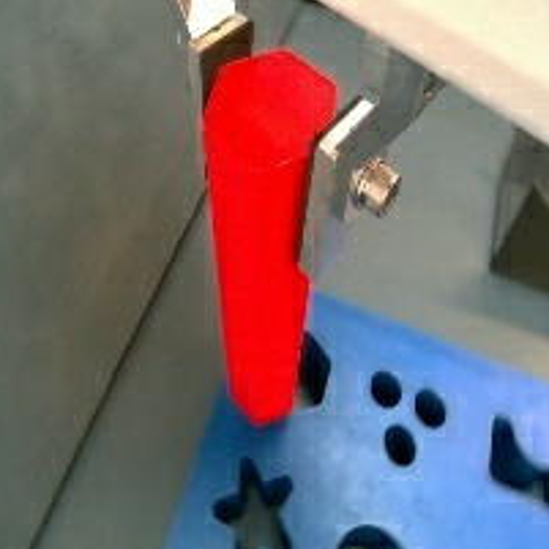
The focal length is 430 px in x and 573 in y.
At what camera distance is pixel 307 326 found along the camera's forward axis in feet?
0.947

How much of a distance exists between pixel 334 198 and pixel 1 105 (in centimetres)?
26.4

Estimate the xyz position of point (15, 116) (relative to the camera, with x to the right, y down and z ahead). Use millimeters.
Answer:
(-178, -82, 281)

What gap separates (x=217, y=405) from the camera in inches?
10.44

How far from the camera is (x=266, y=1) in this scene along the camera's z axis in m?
0.480

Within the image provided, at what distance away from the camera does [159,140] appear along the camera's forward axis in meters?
0.368

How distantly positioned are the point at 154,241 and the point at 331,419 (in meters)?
0.187

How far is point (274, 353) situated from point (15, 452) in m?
0.199

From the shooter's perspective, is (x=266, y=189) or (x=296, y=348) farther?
(x=296, y=348)

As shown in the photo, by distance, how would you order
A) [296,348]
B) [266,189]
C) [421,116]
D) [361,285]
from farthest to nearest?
[421,116] > [361,285] > [296,348] > [266,189]

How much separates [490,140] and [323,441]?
309 mm

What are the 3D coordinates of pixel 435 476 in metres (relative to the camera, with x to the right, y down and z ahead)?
(0.091, 0.086, 0.247)

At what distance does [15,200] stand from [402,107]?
10.50 inches

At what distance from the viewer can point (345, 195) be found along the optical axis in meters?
0.119

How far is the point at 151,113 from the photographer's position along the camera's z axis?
14.28 inches

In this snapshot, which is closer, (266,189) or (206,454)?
(266,189)

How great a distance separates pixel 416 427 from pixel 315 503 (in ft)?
0.230

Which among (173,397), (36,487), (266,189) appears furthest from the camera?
(173,397)

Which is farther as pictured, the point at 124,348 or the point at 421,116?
the point at 421,116

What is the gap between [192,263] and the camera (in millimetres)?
373

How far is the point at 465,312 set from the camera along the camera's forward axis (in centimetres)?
35.1

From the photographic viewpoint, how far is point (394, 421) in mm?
260

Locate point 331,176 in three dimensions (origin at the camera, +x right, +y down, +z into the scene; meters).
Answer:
(0.015, -0.019, 0.112)
